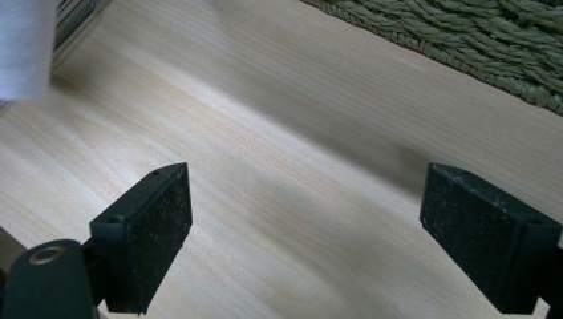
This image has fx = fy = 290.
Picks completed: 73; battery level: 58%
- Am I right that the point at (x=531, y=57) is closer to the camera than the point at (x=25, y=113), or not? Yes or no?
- yes
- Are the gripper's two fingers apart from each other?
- Yes, they are apart.
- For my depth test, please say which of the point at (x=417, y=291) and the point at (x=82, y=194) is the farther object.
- Farther: the point at (x=82, y=194)
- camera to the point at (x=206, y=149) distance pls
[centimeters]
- That's 14.0 centimetres.
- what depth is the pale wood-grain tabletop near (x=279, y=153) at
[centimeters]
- Looks like 13.5 centimetres.
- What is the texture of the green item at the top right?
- Woven
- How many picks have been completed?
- 73 picks have been completed.
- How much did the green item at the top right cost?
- Can't tell from the photo.
